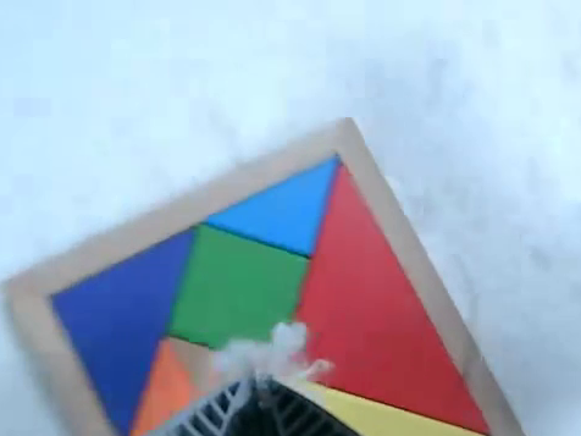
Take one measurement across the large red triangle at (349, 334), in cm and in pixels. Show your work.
Actual size ≈ 3.7 cm
Endpoints: (310, 356), (417, 297)
Size in the image = sqrt((417 - 310)^2 + (356 - 297)^2) = 122 px
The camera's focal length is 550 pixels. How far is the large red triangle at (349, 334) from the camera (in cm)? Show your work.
Depth = focal length * actual size / size in the image = 550 * 3.7 / 122 = 16.7 cm
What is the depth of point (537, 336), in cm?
17.2
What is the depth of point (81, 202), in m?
0.17
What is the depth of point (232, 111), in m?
0.17
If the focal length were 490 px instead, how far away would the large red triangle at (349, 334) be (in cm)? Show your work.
Depth = focal length * actual size / size in the image = 490 * 3.7 / 122 = 14.9 cm
